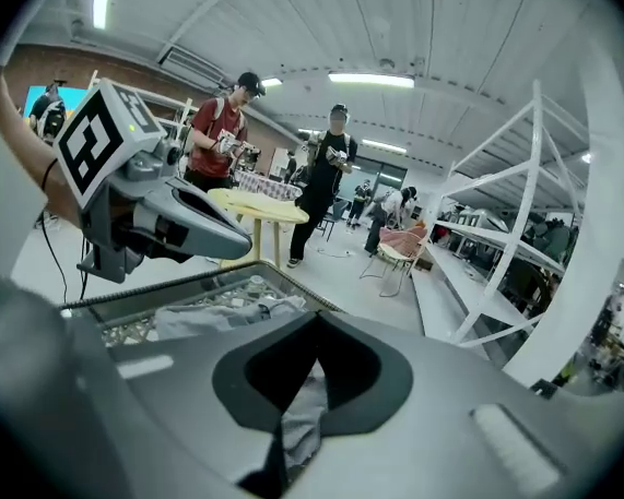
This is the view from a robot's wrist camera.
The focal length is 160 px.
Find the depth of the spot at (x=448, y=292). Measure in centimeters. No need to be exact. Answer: 190
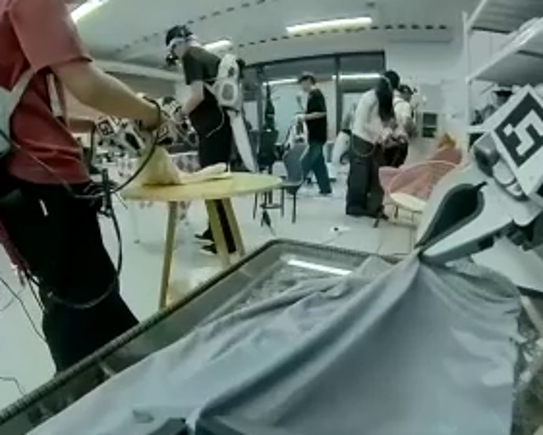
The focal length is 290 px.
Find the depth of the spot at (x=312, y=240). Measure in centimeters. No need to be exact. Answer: 268
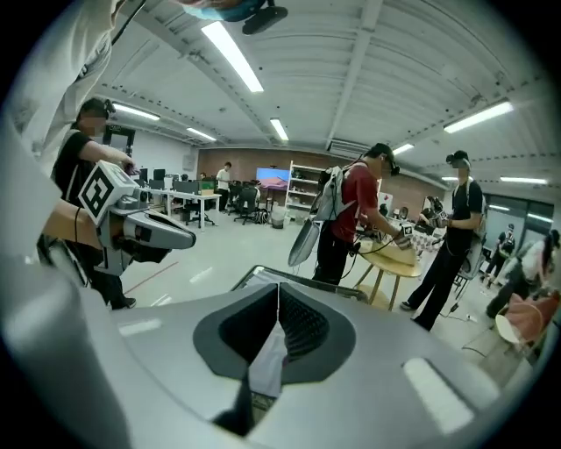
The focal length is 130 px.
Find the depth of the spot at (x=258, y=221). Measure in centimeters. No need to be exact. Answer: 382
